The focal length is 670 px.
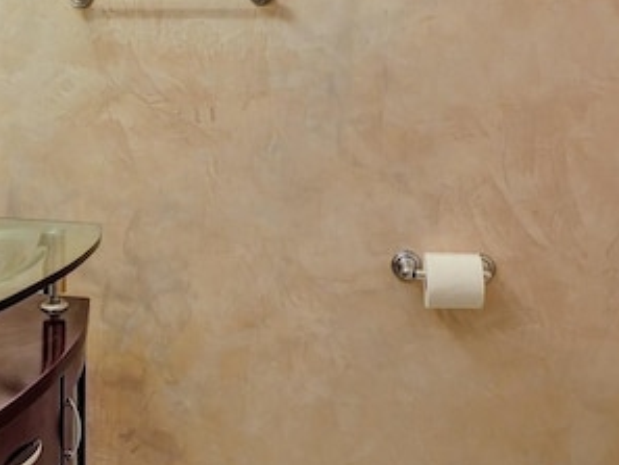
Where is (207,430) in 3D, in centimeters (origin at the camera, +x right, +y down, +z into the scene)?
(-25, 45, 164)

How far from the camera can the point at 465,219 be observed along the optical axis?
1.52m

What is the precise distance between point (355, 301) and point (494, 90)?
1.81 feet

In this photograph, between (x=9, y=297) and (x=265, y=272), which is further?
(x=265, y=272)

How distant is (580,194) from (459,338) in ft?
1.31

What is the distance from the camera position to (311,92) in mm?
1491

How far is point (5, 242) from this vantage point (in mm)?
1140

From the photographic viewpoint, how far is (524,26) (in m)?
1.45

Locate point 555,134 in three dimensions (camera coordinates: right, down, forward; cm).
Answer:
(51, -22, 148)

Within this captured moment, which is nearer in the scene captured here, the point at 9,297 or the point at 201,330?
the point at 9,297

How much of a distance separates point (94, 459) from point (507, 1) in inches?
56.5

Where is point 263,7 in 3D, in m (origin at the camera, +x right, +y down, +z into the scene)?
(-0.10, -0.51, 1.47)

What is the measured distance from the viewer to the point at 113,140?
5.06 feet

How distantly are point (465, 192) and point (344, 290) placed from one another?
34 cm

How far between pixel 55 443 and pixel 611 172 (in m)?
1.20

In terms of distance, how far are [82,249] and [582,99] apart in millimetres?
1066

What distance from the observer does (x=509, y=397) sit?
1.58 metres

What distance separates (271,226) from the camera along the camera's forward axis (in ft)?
5.08

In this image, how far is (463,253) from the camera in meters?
1.52

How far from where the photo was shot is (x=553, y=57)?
4.78ft
